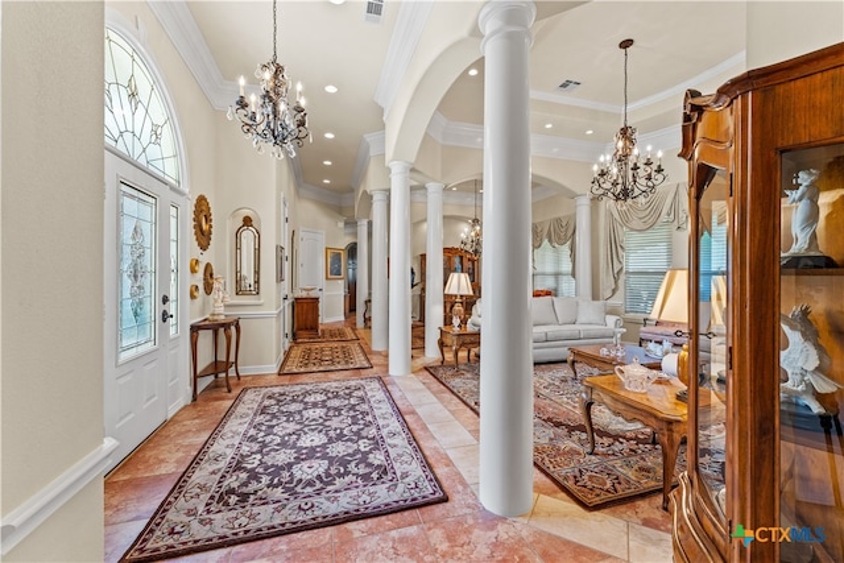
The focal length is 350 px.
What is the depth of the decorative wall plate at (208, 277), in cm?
417.6
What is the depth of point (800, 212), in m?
0.792
